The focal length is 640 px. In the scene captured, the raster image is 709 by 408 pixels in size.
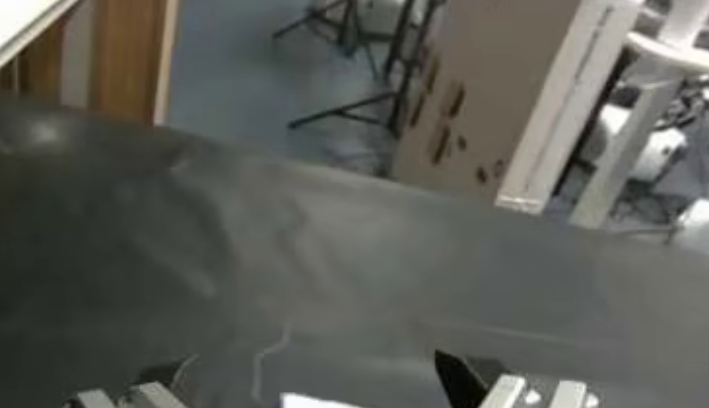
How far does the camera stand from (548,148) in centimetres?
129.2

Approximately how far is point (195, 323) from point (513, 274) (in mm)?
230

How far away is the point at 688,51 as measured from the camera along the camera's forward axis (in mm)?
1329

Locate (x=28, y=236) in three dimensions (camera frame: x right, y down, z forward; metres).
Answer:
(-0.180, 0.018, 0.335)

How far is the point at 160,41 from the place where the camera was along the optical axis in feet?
3.026

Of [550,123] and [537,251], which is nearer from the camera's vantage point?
[537,251]

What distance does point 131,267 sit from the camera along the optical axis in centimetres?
34.1

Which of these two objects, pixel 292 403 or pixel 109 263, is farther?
pixel 109 263

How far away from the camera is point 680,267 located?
20.85 inches

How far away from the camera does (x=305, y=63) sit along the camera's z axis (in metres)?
3.091

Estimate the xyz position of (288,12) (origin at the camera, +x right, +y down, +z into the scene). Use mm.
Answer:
(-394, -1116, 3728)

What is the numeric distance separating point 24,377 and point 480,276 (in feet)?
0.938

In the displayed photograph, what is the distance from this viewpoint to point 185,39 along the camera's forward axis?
293.3cm

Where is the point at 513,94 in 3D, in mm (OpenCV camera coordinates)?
(320, -222, 1336)

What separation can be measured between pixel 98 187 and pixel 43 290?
0.100 metres

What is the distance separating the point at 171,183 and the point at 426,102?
149.1 centimetres

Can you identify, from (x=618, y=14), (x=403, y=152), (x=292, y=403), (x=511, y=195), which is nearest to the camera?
(x=292, y=403)

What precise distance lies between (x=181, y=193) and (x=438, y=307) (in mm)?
179

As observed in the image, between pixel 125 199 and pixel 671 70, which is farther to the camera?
pixel 671 70

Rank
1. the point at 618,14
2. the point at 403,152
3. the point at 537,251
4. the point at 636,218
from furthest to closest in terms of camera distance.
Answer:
the point at 636,218 > the point at 403,152 > the point at 618,14 > the point at 537,251

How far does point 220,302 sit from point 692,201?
3033mm

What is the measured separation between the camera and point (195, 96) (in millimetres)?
2466

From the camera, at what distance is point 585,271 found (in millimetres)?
482
